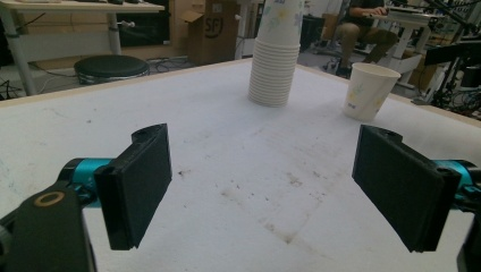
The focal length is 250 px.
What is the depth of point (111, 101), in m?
0.36
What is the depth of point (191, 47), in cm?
273.2
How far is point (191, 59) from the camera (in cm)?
279.7
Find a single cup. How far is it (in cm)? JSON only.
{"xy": [368, 92], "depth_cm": 38.9}
